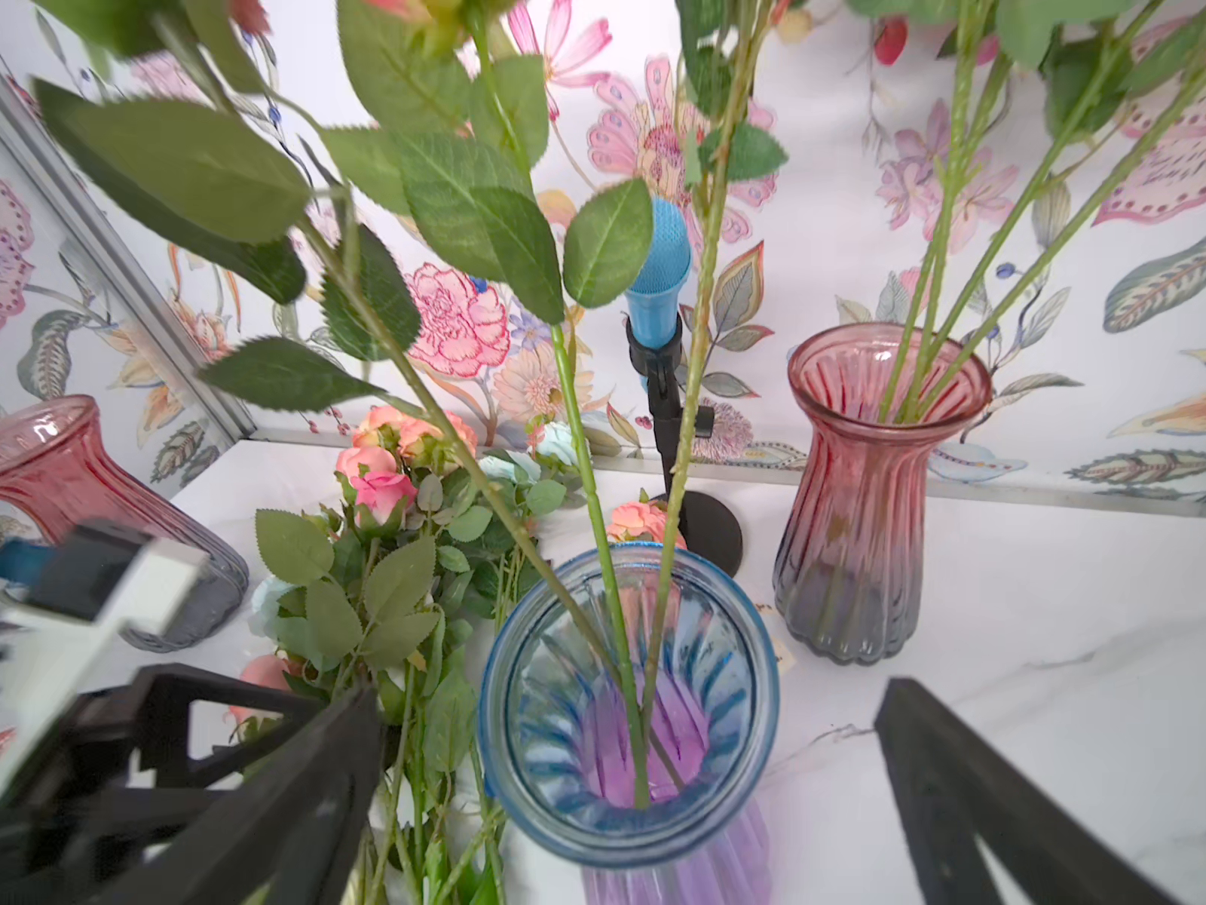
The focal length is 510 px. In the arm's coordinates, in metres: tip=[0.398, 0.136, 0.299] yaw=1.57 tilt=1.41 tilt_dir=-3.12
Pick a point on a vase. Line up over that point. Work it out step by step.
Vase: at (681, 853)
Going straight down, the gripper lands at: (667, 852)
Error right in the picture: about 0.003 m
Error up in the picture: about 0.000 m
Picture right, in the arm's axes = (cos(yaw), sin(yaw)) = (cos(1.57), sin(1.57)) = (0.001, 1.000)
Picture up, in the arm's axes = (-sin(yaw), cos(yaw)) = (-1.000, 0.001)
Move = error right * picture right + error up * picture up = 0.003 * (0.001, 1.000) + 0.000 * (-1.000, 0.001) = (0.000, 0.003) m
New position = tip + move = (0.398, 0.136) + (0.000, 0.003) = (0.398, 0.139) m
Length of the move = sqrt(0.000^2 + 0.003^2) = 0.003 m
Lined up already (within 0.02 m)? 0.003 < 0.02, so yes
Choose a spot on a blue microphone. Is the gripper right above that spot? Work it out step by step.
Blue microphone: at (656, 287)
Going straight down, the gripper lands at: (667, 852)
Error right in the picture: about 0.012 m, after correcting for the viewing angle (in raw pixels, the point is left of the landing spot)
Error up in the picture: about 0.233 m
Picture right, in the arm's axes = (cos(yaw), sin(yaw)) = (cos(1.57), sin(1.57)) = (0.001, 1.000)
Picture up, in the arm's axes = (-sin(yaw), cos(yaw)) = (-1.000, 0.001)
Move = error right * picture right + error up * picture up = 0.012 * (0.001, 1.000) + 0.233 * (-1.000, 0.001) = (-0.233, 0.012) m
New position = tip + move = (0.398, 0.136) + (-0.233, 0.012) = (0.165, 0.148) m
Length of the move = sqrt((-0.233)^2 + 0.012^2) = 0.233 m
Lined up (within 0.02 m)? 0.233 >= 0.02, so no
